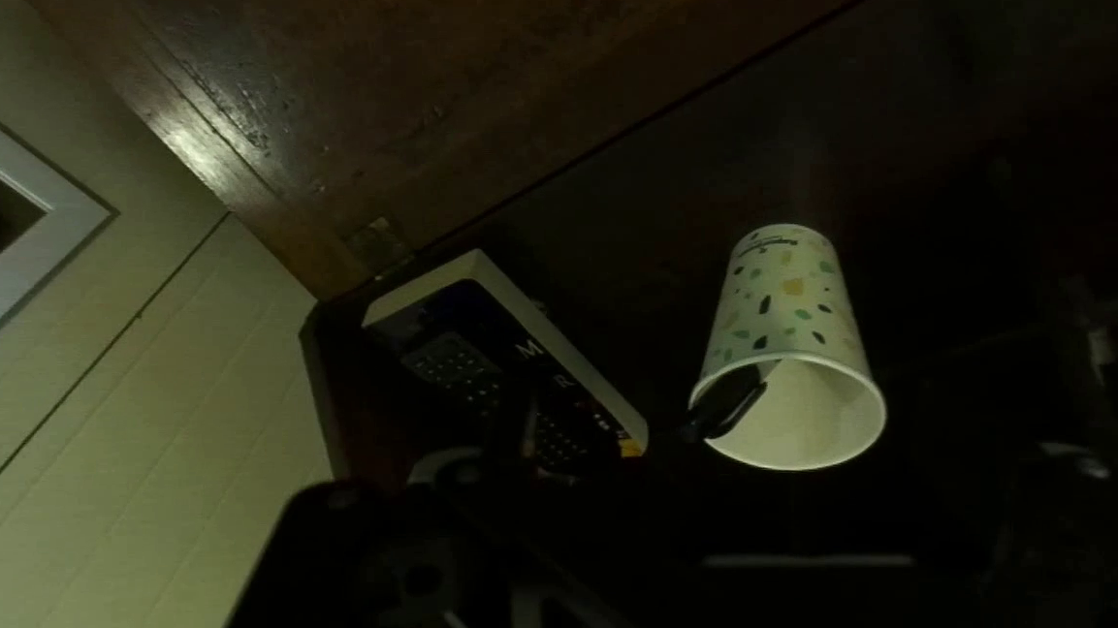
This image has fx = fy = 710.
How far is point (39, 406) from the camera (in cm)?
75.0
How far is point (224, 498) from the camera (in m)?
0.874
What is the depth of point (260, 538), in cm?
89.6
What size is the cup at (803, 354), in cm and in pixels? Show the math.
Actual size ≈ 12.4 cm
Endpoints: (770, 469), (834, 248)
Size in the image = √((834 - 770)² + (469 - 248)²) = 230 px
